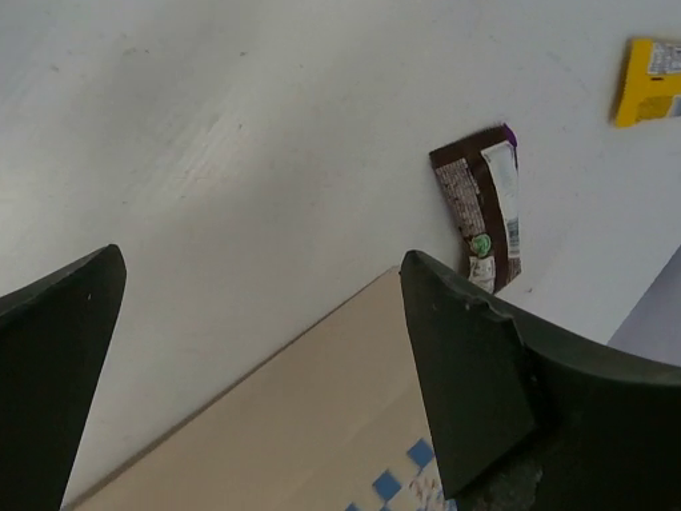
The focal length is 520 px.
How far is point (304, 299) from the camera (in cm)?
34.0
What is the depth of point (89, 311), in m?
0.12
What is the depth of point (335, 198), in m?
0.32
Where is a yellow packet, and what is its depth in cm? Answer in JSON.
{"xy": [665, 84], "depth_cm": 40.2}
